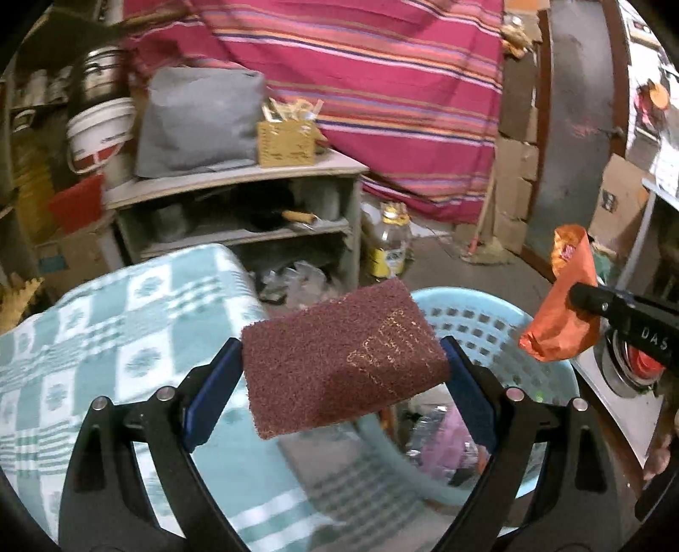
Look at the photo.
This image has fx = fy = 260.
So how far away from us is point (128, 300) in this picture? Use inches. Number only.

11.6

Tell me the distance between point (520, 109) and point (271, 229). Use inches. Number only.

60.3

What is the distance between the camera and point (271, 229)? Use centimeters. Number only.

76.5

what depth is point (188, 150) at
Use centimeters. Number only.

61.9

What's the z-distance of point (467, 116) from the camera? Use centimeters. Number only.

103.3

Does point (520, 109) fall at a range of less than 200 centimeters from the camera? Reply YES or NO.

YES

